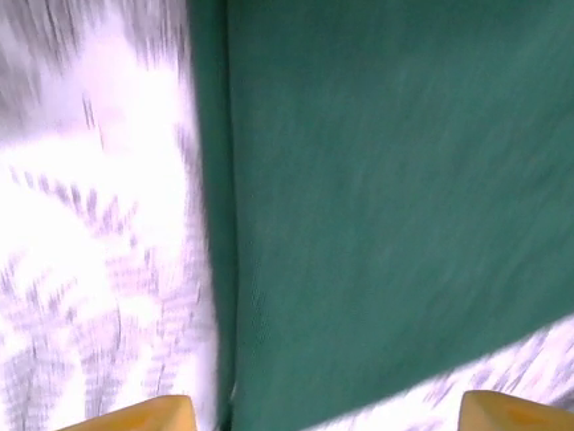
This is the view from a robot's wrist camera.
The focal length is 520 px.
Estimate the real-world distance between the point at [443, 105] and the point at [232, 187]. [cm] approximately 7.9 centimetres
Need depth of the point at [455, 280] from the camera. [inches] approximately 8.7 inches
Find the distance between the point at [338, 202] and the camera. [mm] approximately 174 millimetres
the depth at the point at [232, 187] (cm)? approximately 15.6 centimetres
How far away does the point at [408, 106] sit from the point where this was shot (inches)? approximately 6.7 inches
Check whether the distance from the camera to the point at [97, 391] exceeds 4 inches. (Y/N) Y
